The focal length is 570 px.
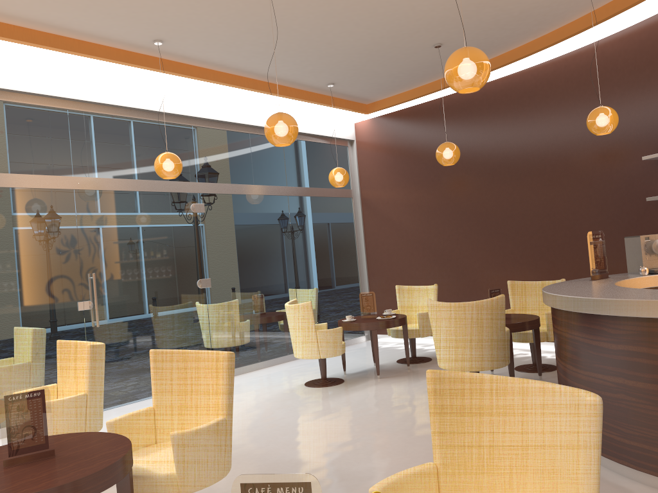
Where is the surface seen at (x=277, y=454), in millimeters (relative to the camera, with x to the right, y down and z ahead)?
(-398, 1618, 4435)

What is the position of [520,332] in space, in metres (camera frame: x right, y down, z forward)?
(2.15, 0.97, 6.40)

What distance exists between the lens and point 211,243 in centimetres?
764

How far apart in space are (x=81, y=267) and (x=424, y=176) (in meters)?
5.23

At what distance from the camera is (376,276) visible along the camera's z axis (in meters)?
9.79

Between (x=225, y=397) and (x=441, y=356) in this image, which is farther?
(x=441, y=356)

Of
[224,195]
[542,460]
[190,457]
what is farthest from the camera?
[224,195]

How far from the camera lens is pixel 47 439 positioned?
2.64 m

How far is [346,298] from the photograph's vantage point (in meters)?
9.58

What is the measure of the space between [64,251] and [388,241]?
5.14m

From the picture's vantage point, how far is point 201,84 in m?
7.38

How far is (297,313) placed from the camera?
6.54 metres

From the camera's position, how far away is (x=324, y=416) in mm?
5363

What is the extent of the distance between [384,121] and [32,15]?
5590mm

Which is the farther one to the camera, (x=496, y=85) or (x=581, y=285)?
(x=496, y=85)

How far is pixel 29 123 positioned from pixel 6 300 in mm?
1880

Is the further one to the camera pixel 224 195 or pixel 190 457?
pixel 224 195

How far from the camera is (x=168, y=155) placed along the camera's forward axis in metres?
6.06

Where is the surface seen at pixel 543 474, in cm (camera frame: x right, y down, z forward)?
(74, 78, 196)

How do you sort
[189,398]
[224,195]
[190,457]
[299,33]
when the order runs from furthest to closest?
[224,195]
[299,33]
[189,398]
[190,457]

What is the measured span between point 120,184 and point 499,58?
5167mm

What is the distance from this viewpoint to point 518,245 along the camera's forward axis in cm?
792

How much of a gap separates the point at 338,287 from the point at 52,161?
483 centimetres
